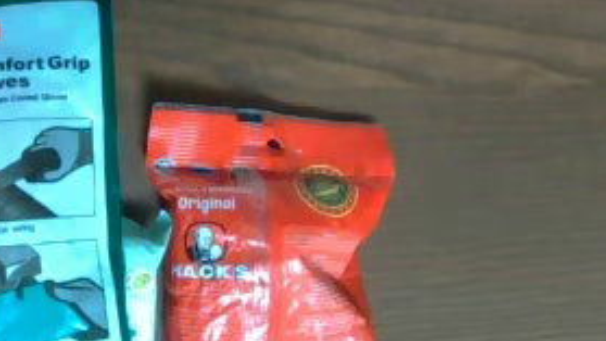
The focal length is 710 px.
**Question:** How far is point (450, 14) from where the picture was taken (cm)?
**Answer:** Estimated at 37.6 cm.

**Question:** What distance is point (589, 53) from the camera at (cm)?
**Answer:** Estimated at 40.5 cm.

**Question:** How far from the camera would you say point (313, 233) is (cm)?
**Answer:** Its depth is about 30.5 cm.

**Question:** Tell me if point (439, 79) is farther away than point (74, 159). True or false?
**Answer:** true

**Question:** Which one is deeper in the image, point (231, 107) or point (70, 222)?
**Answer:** It's point (231, 107).

